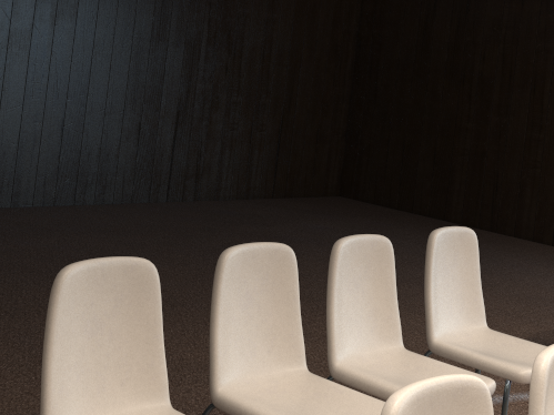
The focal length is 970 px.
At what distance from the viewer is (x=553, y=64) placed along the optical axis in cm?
962

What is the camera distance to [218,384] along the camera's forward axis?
10.3 ft

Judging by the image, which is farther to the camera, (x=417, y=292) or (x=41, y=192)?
(x=41, y=192)

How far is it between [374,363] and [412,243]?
5389 mm

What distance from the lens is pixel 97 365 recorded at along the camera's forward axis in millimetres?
2836

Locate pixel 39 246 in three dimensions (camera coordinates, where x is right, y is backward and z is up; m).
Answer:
(-1.68, -7.08, -0.26)

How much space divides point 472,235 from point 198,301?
2328mm

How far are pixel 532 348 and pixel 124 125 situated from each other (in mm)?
5812

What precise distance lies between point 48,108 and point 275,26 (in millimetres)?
2885

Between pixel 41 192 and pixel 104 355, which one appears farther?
pixel 41 192

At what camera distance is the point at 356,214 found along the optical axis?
10341mm

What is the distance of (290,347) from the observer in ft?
11.2

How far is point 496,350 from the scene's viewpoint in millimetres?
4045

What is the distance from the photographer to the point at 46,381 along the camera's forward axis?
2.67 meters

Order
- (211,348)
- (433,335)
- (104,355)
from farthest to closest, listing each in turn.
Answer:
(433,335)
(211,348)
(104,355)

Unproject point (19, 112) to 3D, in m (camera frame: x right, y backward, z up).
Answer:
(-2.19, -8.33, 0.81)

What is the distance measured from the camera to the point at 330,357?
11.6 feet

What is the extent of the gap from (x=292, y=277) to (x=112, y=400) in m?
0.80

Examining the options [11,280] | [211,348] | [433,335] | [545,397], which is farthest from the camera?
[11,280]

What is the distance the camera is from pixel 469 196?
34.1 feet

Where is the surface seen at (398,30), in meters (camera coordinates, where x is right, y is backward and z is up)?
(1.38, -10.93, 2.01)

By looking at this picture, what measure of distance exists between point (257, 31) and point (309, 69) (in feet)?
3.12

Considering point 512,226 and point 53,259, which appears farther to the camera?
point 512,226
